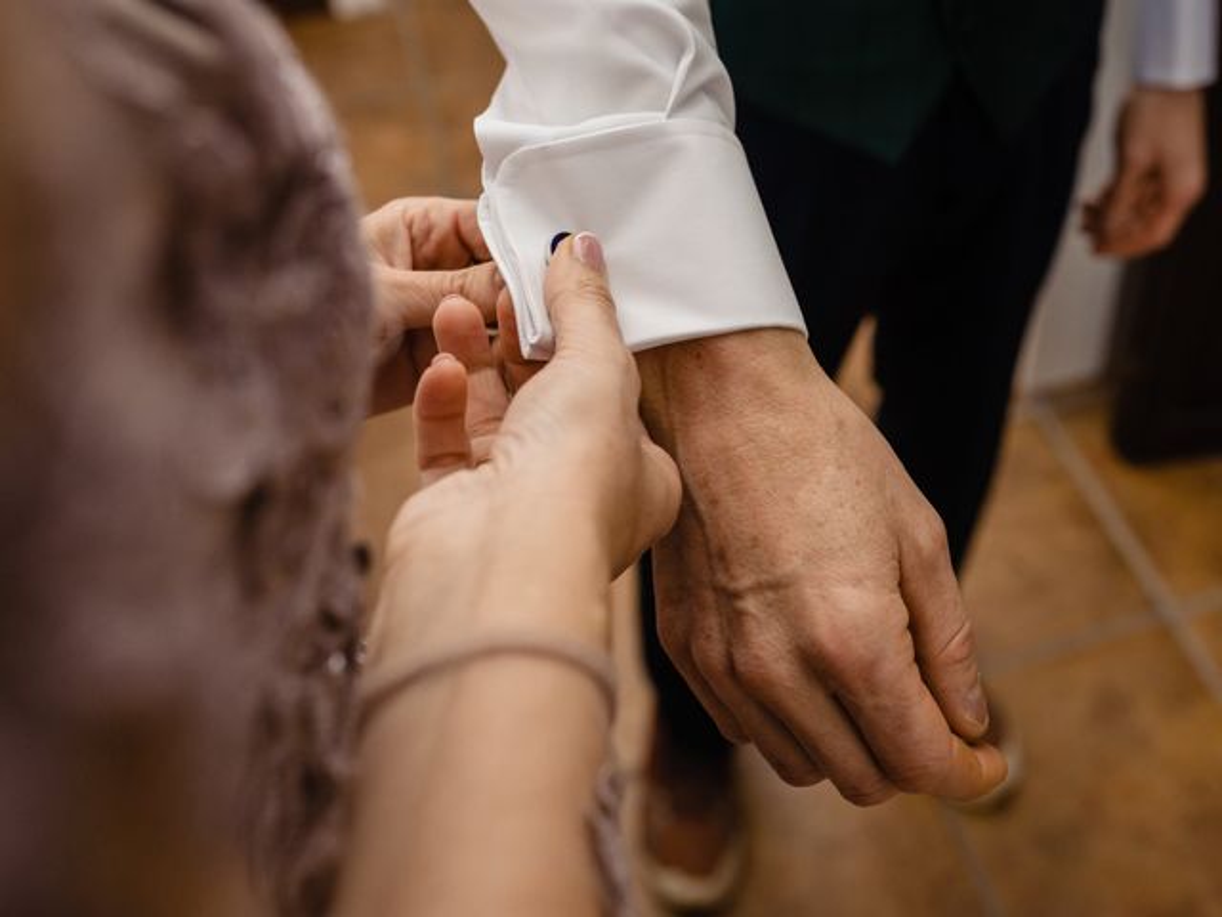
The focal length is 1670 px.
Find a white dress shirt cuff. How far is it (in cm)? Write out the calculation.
Location: (640, 230)
Endpoints: (487, 191), (781, 268)
Span in the image = √((781 - 487)² + (268 - 191)²) = 304 px
Actual span ≈ 11.0 cm
Depth = focal length · actual span / span in the image = 1670 · 11.0 / 304 = 60.4 cm
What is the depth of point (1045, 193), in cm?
76.8
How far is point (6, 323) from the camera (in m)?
0.336
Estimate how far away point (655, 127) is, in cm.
59.7
